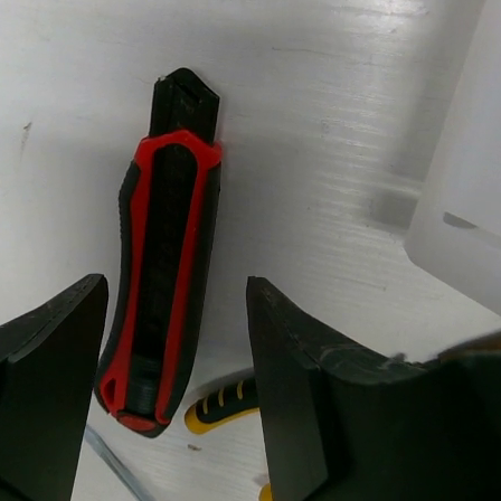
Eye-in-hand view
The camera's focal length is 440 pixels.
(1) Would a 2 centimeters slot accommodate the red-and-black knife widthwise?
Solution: no
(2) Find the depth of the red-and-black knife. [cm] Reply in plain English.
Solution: That's 15.4 centimeters.
